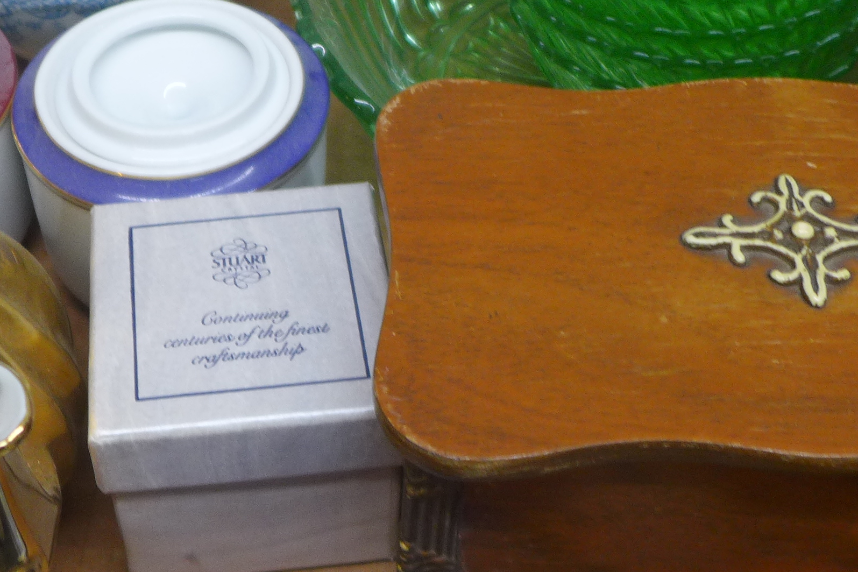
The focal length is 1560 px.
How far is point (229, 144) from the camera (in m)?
0.525
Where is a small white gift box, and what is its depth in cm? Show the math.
Pixel: (242, 382)
Edges: (234, 198), (247, 570)
Apparent span = √((247 − 234)² + (570 − 198)²) = 372 px
Actual span ≈ 11.4 cm
Distance = focal length × actual span ÷ apparent span = 1560 × 11.4 ÷ 372 = 47.8 cm
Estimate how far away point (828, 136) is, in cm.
47.2
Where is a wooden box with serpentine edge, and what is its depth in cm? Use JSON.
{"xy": [767, 330], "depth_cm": 42.5}
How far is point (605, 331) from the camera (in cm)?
42.1
